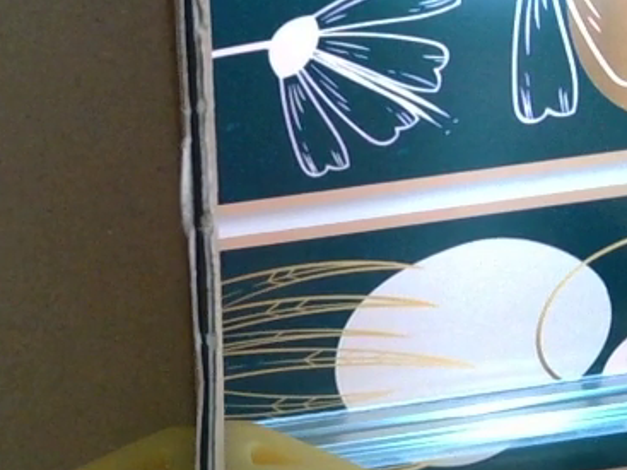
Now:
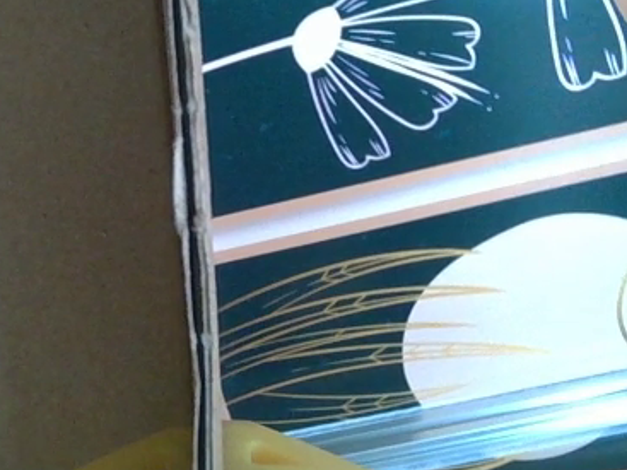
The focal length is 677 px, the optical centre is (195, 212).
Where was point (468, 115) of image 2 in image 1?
[427, 136]
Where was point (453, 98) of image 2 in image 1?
[415, 118]
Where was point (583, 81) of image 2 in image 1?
[535, 115]
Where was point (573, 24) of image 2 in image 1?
[533, 60]
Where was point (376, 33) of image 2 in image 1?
[351, 47]
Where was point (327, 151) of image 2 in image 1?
[288, 157]
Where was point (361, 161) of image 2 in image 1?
[320, 170]
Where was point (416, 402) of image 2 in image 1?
[342, 405]
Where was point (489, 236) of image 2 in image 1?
[431, 253]
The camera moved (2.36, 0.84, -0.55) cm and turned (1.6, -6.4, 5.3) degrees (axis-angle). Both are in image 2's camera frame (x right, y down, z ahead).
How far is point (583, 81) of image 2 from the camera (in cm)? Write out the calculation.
Same point in image 1: (535, 115)
Lens distortion: small
With the camera's turn undone = (535, 115) rotated by (-1.6, 6.4, -5.3) degrees = (623, 92)
Disparity in x = 623 - 583 = 40 px
Pixels from centre = 623 - 195 = 428 px
Depth = (focal length * move right - pixels from centre * move ahead) / disparity = (677 * 2.36 - 428 * (-0.55)) / 40 = (1597.72 - (-235.4)) / 40 = 1833.12 / 40 = 45.8 cm
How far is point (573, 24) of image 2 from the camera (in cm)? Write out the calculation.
Same point in image 1: (533, 60)
Lens distortion: small
With the camera's turn undone = (533, 60) rotated by (-1.6, 6.4, -5.3) degrees = (615, 35)
Disparity in x = 615 - 573 = 42 px
Pixels from centre = 615 - 195 = 420 px
Depth = (focal length * move right - pixels from centre * move ahead) / disparity = (677 * 2.36 - 420 * (-0.55)) / 42 = (1597.72 - (-231)) / 42 = 1828.72 / 42 = 43.5 cm
